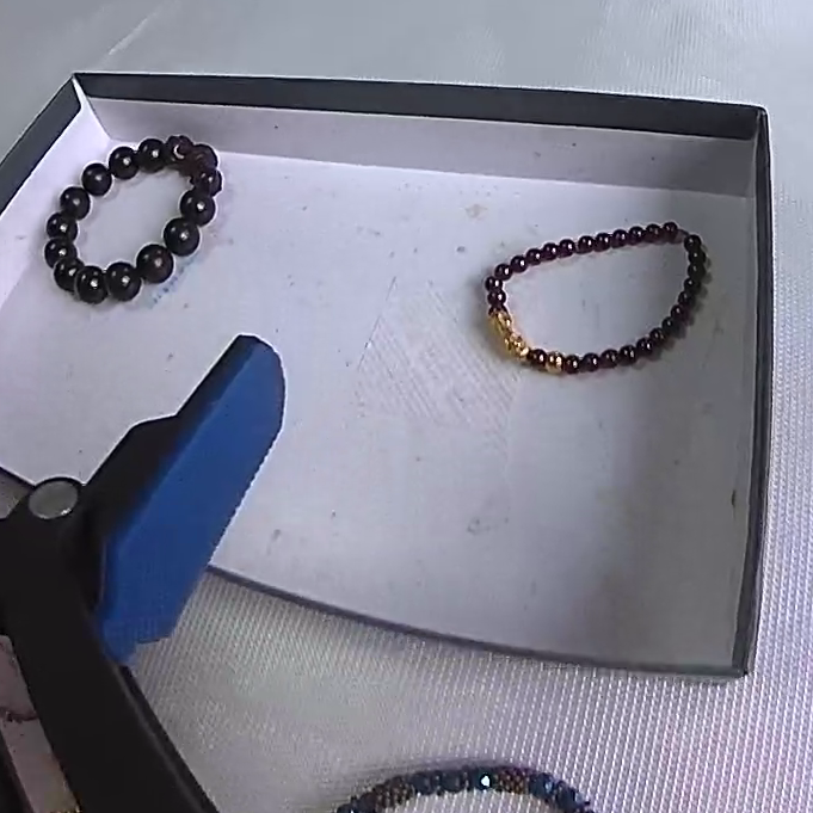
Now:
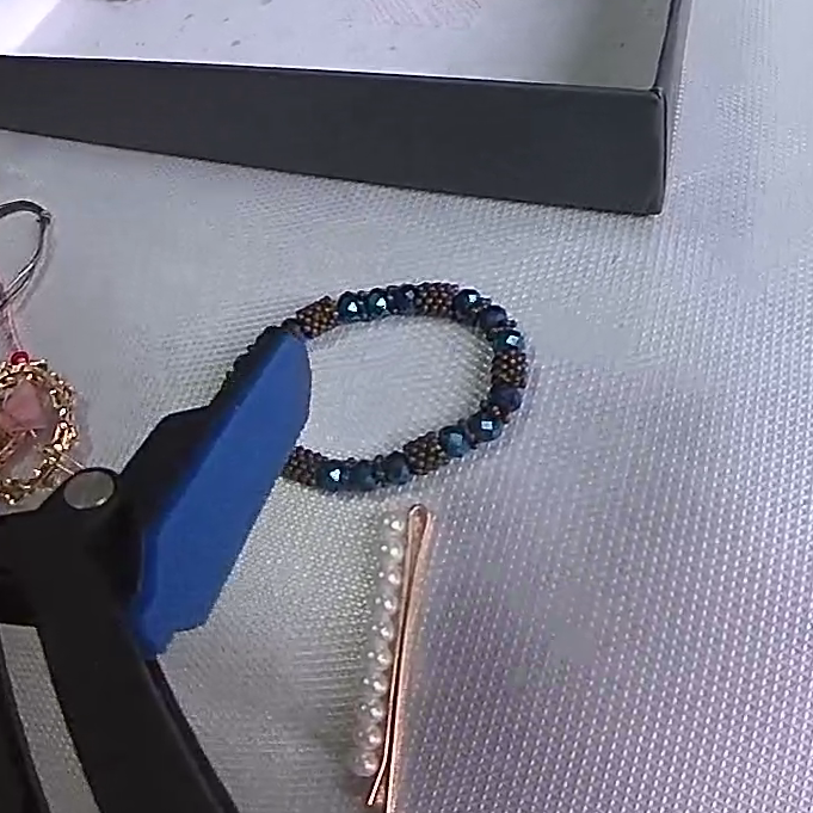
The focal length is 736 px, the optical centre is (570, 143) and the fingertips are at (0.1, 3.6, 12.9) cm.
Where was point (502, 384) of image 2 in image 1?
out of view
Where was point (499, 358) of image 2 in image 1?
out of view
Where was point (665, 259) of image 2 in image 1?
[748, 726]
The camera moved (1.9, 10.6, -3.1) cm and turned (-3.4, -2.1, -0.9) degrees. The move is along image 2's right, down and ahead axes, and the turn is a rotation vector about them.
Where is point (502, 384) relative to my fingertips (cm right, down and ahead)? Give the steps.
In image 1: out of view, so can't triangulate
Depth by eye ≈ 14.5 cm
Right of the camera ≈ -1.4 cm
Down from the camera ≈ 5.0 cm
From the fingertips = (right, down, depth) - fingertips = (-1.4, 5.0, 14.5) - (0.1, 3.6, 12.9) = (-1.5, 1.4, 1.6) cm
Would closing now pinch that exact spot? maybe
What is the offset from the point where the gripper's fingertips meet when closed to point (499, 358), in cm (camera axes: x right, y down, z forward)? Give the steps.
In image 1: out of view, so can't triangulate
Depth by eye ≈ 14.8 cm
Right of the camera ≈ -1.5 cm
Down from the camera ≈ 4.5 cm
From the fingertips = (right, down, depth) - fingertips = (-1.5, 4.5, 14.8) - (0.1, 3.6, 12.9) = (-1.6, 0.9, 1.9) cm
Would closing now pinch that exact spot? no
